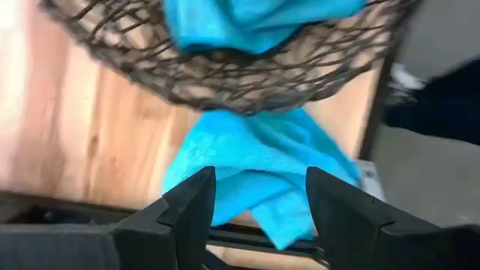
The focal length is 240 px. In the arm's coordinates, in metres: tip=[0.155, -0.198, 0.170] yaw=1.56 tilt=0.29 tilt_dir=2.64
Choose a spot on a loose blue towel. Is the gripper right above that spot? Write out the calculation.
Loose blue towel: pixel (255, 162)
Going straight down, the gripper lands at: (233, 144)
Offset right in the image ≈ 0.021 m
Offset up in the image ≈ -0.018 m
Image right, in the arm's axes = (cos(yaw), sin(yaw)) = (cos(1.56), sin(1.56)) = (0.011, 1.000)
Image up, in the arm's axes = (-sin(yaw), cos(yaw)) = (-1.000, 0.011)
Move = offset right · image right + offset up · image up = 0.021 · (0.011, 1.000) + (-0.018) · (-1.000, 0.011) = (0.018, 0.021) m
New position = tip + move = (0.155, -0.198) + (0.018, 0.021) = (0.173, -0.177) m
Distance to move = √(0.018² + 0.021²) = 0.028 m
Lined up (within 0.02 m)? 0.028 ≥ 0.02, so no
